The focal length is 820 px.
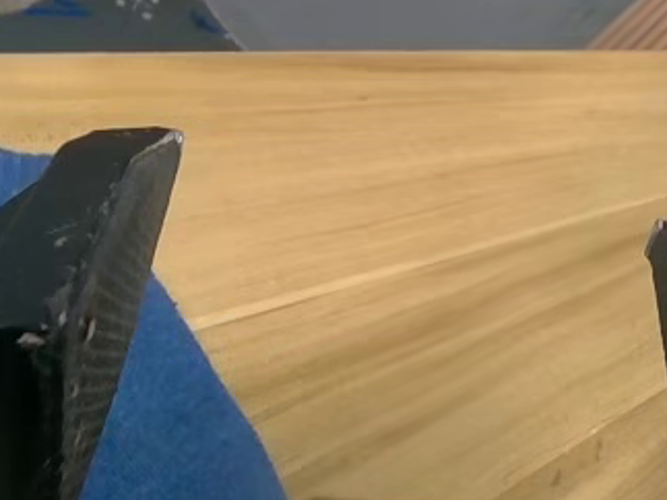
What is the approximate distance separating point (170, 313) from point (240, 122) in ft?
0.360

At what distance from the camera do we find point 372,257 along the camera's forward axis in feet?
1.061

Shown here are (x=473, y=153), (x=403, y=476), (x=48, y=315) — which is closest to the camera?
(x=48, y=315)

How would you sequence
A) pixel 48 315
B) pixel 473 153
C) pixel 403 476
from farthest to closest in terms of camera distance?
pixel 473 153 > pixel 403 476 > pixel 48 315

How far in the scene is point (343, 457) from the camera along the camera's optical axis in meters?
0.267

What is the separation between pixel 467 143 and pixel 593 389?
132 millimetres

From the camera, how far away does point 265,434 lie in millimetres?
261

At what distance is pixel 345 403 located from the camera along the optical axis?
28.0 centimetres

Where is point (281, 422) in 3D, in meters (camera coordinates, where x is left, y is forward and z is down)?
(0.017, 0.266, 0.054)

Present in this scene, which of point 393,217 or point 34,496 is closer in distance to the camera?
point 34,496

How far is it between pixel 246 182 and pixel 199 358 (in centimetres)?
9.0

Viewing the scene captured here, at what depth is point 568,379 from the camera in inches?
12.81

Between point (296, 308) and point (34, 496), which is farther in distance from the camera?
point (296, 308)

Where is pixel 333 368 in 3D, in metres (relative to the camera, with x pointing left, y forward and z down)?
(0.000, 0.286, 0.040)

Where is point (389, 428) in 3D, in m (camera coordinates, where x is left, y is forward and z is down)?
(-0.019, 0.281, 0.059)

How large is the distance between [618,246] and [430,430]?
0.161 m

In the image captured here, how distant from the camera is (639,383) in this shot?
0.339 m

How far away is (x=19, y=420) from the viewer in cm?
6.8

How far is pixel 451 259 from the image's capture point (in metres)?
0.340

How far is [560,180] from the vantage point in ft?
1.338

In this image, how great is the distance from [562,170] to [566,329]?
0.347 feet

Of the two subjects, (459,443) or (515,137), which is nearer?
(459,443)

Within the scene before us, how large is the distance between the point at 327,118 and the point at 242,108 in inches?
1.62
